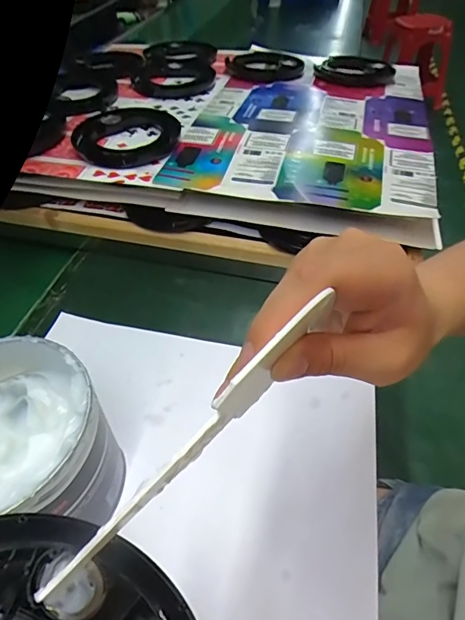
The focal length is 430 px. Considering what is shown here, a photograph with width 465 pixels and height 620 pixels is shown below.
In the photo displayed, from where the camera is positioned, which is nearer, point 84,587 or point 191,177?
point 84,587

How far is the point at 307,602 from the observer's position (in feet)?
0.91

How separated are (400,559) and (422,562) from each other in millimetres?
25

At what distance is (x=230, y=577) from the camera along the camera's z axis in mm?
284

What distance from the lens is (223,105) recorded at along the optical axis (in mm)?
601

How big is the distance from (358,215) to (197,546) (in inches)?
13.12

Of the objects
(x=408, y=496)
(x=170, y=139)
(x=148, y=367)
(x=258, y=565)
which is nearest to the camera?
(x=258, y=565)

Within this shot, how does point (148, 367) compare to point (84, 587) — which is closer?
point (84, 587)

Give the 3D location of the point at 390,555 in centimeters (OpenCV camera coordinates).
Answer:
(14.9, 23.2, 40.3)

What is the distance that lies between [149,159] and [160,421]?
0.992 ft

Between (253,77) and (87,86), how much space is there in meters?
0.25

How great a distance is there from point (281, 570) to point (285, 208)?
0.33 m

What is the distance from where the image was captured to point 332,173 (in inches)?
18.82

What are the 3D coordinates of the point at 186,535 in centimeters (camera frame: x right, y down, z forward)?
(-3.1, 15.4, 29.2)

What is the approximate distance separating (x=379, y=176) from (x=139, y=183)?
0.878 ft

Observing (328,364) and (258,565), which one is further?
(258,565)

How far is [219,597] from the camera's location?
0.902ft

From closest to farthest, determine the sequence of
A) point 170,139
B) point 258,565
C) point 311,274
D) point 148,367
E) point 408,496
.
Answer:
point 311,274
point 258,565
point 148,367
point 408,496
point 170,139

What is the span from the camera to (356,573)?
28.7cm

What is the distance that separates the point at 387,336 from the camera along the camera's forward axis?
0.18 meters

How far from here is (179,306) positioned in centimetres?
46.9

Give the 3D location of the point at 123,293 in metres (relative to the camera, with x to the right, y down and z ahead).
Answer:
(-0.124, -0.018, 0.484)

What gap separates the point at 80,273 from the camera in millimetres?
504
